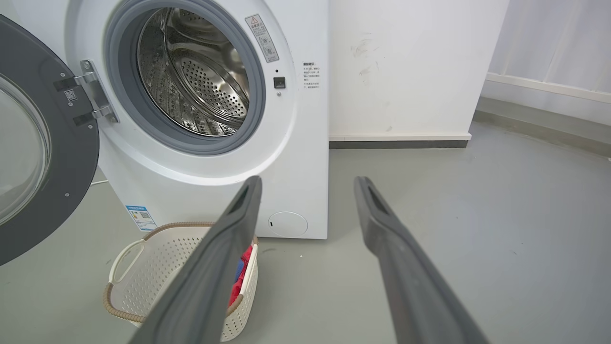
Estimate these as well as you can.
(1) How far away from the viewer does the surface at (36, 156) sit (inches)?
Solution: 16.7 inches
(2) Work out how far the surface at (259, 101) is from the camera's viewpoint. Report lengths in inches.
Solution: 19.4 inches
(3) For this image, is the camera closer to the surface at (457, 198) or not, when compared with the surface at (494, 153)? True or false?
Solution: True
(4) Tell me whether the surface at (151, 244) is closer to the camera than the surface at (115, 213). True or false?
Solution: True
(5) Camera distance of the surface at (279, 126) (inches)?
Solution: 20.4 inches
